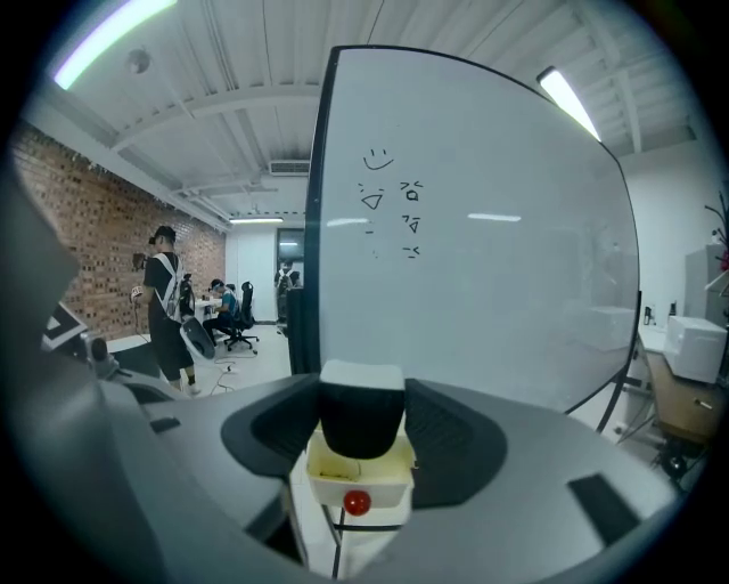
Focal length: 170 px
Operator: Which is farther from the spot the photo was taken from, the spot at pixel (402, 131) or the eraser at (361, 430)? Answer in a sentence.
Robot: Seen from the camera, of the spot at pixel (402, 131) and the eraser at (361, 430) the further one is the spot at pixel (402, 131).
Operator: 3 inches — is the spot at pixel (493, 390) closer than that to the camera? Write 1 for yes and 0 for no.
Robot: 0
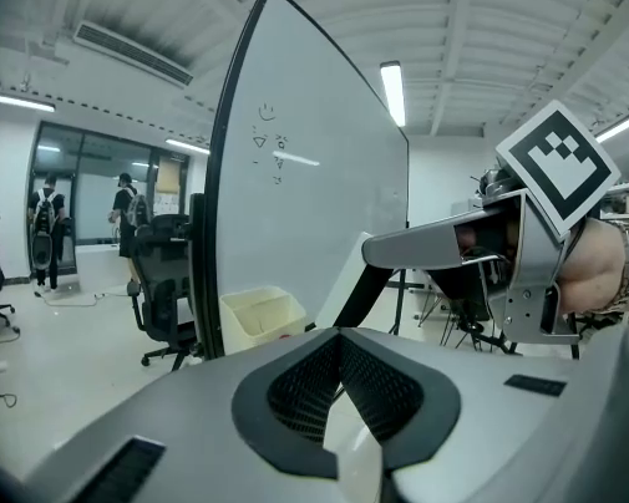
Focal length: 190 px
Operator: Which is farther from the spot the photo was taken from, the box at (263, 313) or the spot at pixel (358, 235)? Answer in a sentence.
Robot: Seen from the camera, of the box at (263, 313) and the spot at pixel (358, 235) the further one is the spot at pixel (358, 235).
Operator: 20 inches — is the spot at pixel (260, 289) closer than that to the camera? Write 1 for yes and 0 for no.
Robot: 1
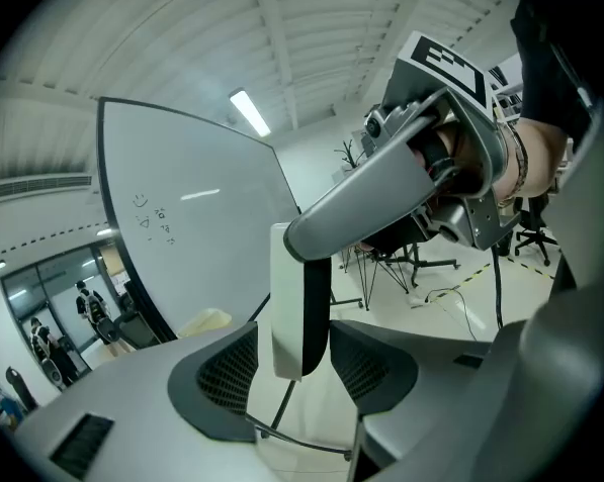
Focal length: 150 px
Operator: Which is farther from the spot the photo was taken from, the spot at pixel (291, 361) or the spot at pixel (212, 161)? Answer in a sentence.
Robot: Seen from the camera, of the spot at pixel (291, 361) and the spot at pixel (212, 161) the further one is the spot at pixel (212, 161).
Operator: 2.5 inches — is the white eraser at (289, 302) closer than that to the camera? Write 1 for yes and 0 for no.
Robot: 0
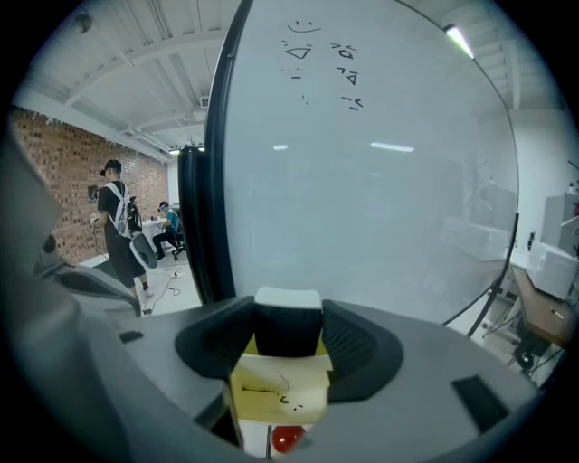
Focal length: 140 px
Operator: Which is farther from the spot the photo was taken from, the spot at pixel (330, 165) or the spot at pixel (377, 261)? Answer in a sentence.
Robot: Seen from the camera, of the spot at pixel (330, 165) and the spot at pixel (377, 261) the further one is the spot at pixel (377, 261).
Operator: 1.9 inches — is the whiteboard at (362, 180) closer than that to the camera? Write 1 for yes and 0 for no.
Robot: 0
